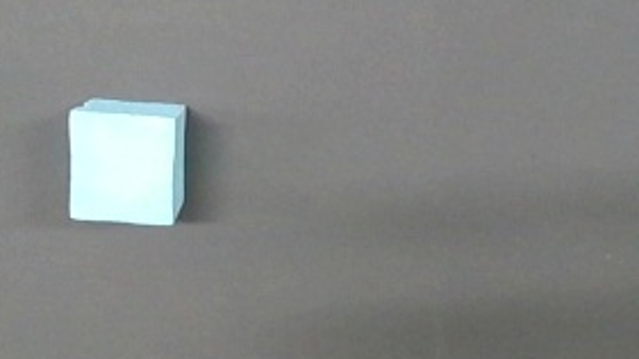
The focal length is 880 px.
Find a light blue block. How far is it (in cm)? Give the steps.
Pixel: (123, 142)
Edges: (124, 221), (127, 103)
Apparent size = √((127 - 124)² + (221 - 103)²) = 118 px
True size ≈ 6.6 cm
Depth = focal length · true size / apparent size = 880 · 6.6 / 118 = 49.2 cm
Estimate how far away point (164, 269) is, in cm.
56.4
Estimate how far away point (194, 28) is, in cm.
52.7
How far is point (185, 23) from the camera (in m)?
0.53
